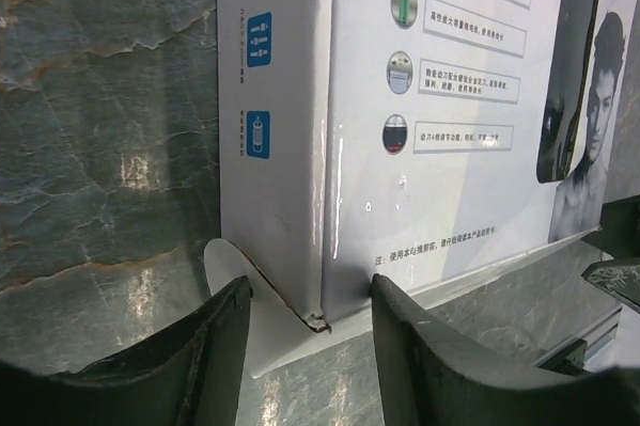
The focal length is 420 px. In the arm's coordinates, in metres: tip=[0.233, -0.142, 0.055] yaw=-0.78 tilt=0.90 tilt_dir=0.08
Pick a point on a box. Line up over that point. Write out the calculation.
Box: at (419, 122)
Going straight down, the gripper lands at: (310, 283)
Error right in the picture ≈ 0.037 m
Error up in the picture ≈ 0.056 m
Picture right, in the arm's axes = (cos(yaw), sin(yaw)) = (cos(-0.78), sin(-0.78)) = (0.711, -0.703)
Picture up, in the arm's axes = (-sin(yaw), cos(yaw)) = (0.703, 0.711)
Move = error right × picture right + error up × picture up = 0.037 × (0.711, -0.703) + 0.056 × (0.703, 0.711) = (0.066, 0.014) m
Goal = tip + move = (0.233, -0.142) + (0.066, 0.014) = (0.299, -0.128) m
Length of the move = √(0.066² + 0.014²) = 0.067 m
Lined up already (within 0.02 m)? 0.067 ≥ 0.02, so no
